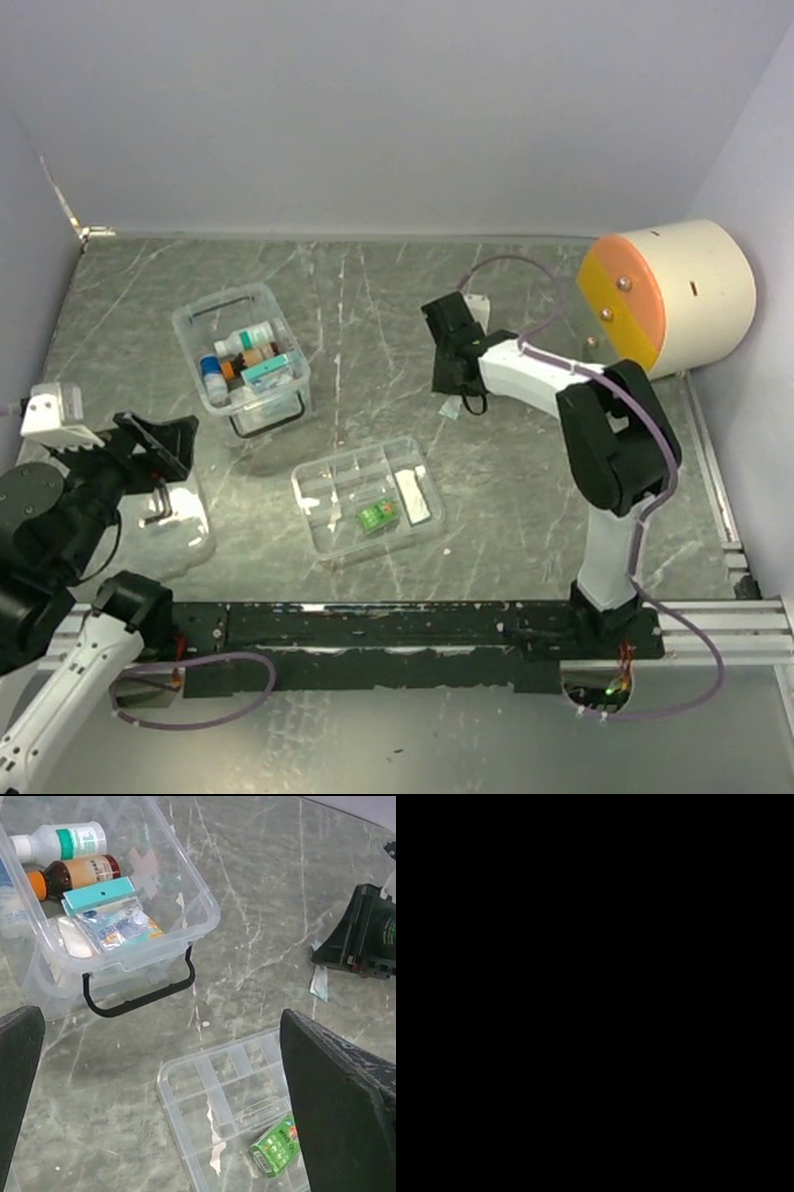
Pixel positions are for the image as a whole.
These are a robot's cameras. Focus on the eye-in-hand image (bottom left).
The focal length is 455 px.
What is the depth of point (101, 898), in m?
0.46
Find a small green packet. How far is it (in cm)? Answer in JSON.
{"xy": [275, 1145], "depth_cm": 44.1}
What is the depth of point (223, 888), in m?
0.61
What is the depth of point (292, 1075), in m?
0.13
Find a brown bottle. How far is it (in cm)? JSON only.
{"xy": [77, 874], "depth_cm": 45.8}
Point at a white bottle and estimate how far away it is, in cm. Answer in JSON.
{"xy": [58, 840], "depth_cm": 47.0}
